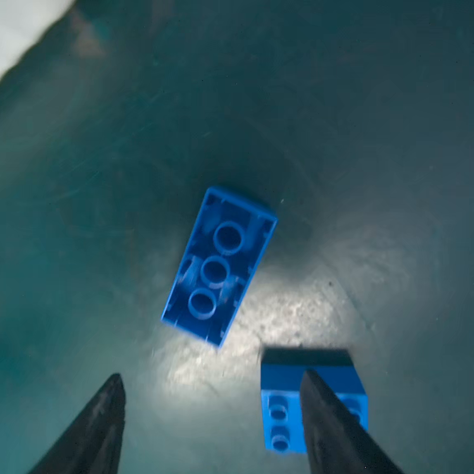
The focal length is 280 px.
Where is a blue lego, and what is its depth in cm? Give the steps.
Position in the image: (233, 228)
Edge pixels: (186, 330), (245, 199)
Span in the image = sqrt((245 - 186)^2 + (330 - 199)^2) = 144 px
True span: about 6.5 cm
Depth = focal length * true span / span in the image = 280 * 6.5 / 144 = 12.6 cm
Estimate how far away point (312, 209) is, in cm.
13.2
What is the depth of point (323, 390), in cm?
8.1
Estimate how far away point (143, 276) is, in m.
0.156
